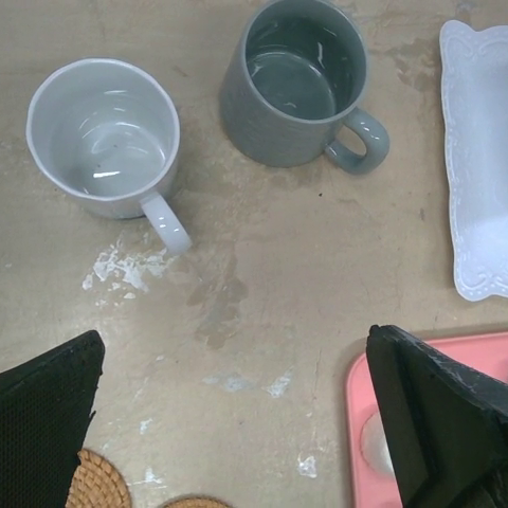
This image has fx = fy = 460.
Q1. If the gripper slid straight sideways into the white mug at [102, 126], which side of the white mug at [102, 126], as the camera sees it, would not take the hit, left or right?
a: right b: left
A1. b

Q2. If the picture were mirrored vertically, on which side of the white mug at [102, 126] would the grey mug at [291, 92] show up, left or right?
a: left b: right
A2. b

